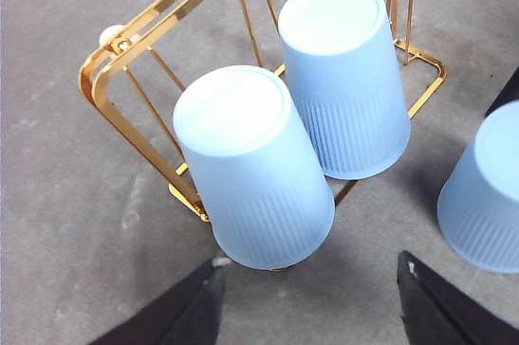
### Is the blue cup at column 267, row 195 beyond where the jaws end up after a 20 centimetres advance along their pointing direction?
No

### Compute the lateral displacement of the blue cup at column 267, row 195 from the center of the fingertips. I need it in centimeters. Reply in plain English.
That's 2.3 centimetres left.

